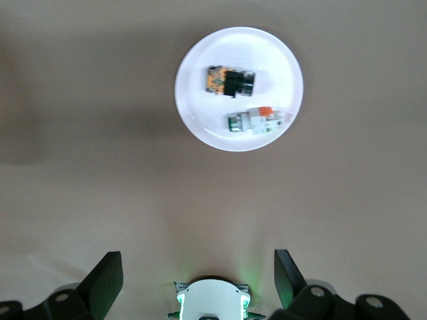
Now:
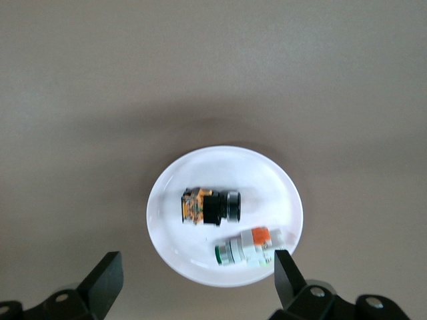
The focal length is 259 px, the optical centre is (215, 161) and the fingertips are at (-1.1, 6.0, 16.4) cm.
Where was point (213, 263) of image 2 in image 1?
[223, 133]
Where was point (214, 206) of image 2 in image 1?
[234, 81]
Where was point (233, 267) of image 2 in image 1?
[241, 134]
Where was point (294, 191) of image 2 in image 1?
[299, 78]
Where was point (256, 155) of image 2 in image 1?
[274, 40]
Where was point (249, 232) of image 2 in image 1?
[257, 109]
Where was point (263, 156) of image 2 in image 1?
[281, 42]
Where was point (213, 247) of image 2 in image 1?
[225, 119]
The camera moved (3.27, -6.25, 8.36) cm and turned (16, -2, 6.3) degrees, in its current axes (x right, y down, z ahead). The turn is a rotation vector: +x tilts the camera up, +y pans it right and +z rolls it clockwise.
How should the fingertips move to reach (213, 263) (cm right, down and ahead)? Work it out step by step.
Same point in image 1: (223, 133)
Lens distortion: small
Without the rotation = (223, 133) rotated by (-16, 2, -6.3) degrees = (233, 205)
Disparity in y = 205 − 263 = -58 px
Pixels from centre = 205 − 161 = 44 px
Depth = (focal length × move down − pixels from centre × move ahead) ÷ disparity = (259 × (-6.25) − 44 × 8.36) ÷ (-58) = (-1618.75 − 367.84) ÷ (-58) = -1986.59 ÷ (-58) = 34.3 cm
Right of the camera ≈ -0.2 cm
Down from the camera ≈ 13.7 cm
From the fingertips = (right, down, depth) − fingertips = (-0.2, 13.7, 34.3) − (-1.1, 6.0, 16.4) = (0.9, 7.7, 17.9) cm
Is that point where the fingertips would close? no
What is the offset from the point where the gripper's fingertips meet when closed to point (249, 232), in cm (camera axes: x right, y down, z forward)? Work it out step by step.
Same point in image 1: (257, 109)
Lens distortion: small
Without the rotation = (257, 109) rotated by (-16, 2, -6.3) degrees = (264, 177)
Disparity in y = 177 − 232 = -55 px
Pixels from centre = 177 − 161 = 16 px
Depth = (focal length × move down − pixels from centre × move ahead) ÷ disparity = (259 × (-6.25) − 16 × 8.36) ÷ (-55) = (-1618.75 − 133.76) ÷ (-55) = -1752.51 ÷ (-55) = 31.9 cm
Right of the camera ≈ 4.3 cm
Down from the camera ≈ 8.8 cm
From the fingertips = (right, down, depth) − fingertips = (4.3, 8.8, 31.9) − (-1.1, 6.0, 16.4) = (5.4, 2.8, 15.5) cm
Is that point where the fingertips would close? no
